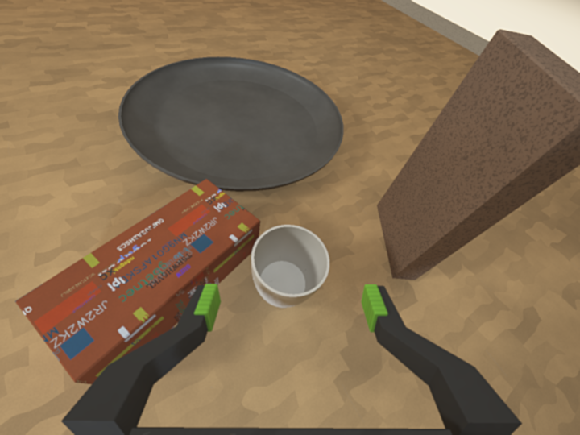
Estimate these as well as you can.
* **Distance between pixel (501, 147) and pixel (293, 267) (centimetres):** 14.8
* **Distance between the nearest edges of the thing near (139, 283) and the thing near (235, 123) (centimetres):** 0.8
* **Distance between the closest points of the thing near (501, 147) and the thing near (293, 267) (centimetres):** 6.9
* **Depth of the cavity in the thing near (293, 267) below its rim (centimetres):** 4.2
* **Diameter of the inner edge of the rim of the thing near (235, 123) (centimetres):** 23.3
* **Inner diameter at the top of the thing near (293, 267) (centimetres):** 4.7
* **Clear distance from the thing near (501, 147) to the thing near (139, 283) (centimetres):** 11.5
